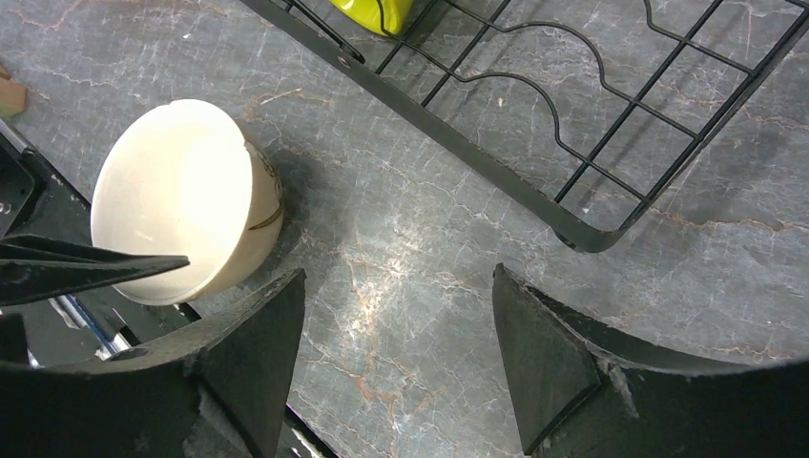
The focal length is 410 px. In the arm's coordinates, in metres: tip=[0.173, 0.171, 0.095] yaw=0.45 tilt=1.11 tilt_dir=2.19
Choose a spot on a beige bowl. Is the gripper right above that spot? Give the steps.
Beige bowl: at (186, 196)
Where the gripper would land: (450, 289)
Offset right in the image ≈ -0.174 m
Offset up in the image ≈ 0.064 m
Image right, in the arm's axes = (cos(yaw), sin(yaw)) = (cos(0.45), sin(0.45)) = (0.900, 0.435)
Image up, in the arm's axes = (-sin(yaw), cos(yaw)) = (-0.435, 0.900)
Move = offset right × image right + offset up × image up = -0.174 × (0.900, 0.435) + 0.064 × (-0.435, 0.900) = (-0.184, -0.018) m
Goal = tip + move = (0.173, 0.171) + (-0.184, -0.018) = (-0.011, 0.153) m
Length of the move = √((-0.184)² + (-0.018)²) = 0.185 m
Lined up (within 0.02 m)? 0.185 ≥ 0.02, so no
